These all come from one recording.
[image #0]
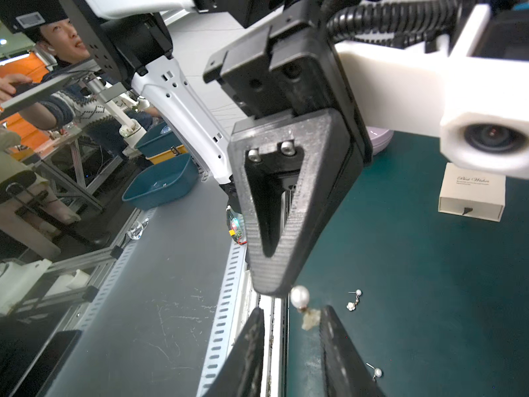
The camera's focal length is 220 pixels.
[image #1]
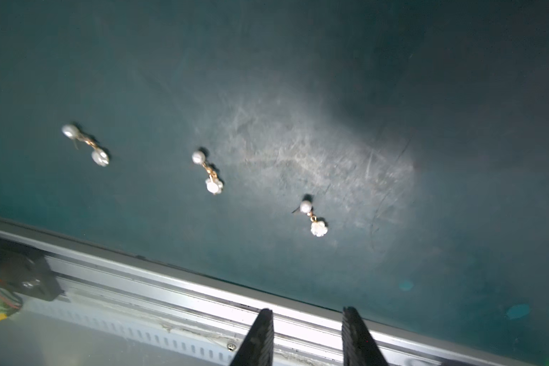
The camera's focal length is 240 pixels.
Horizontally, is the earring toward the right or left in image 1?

left

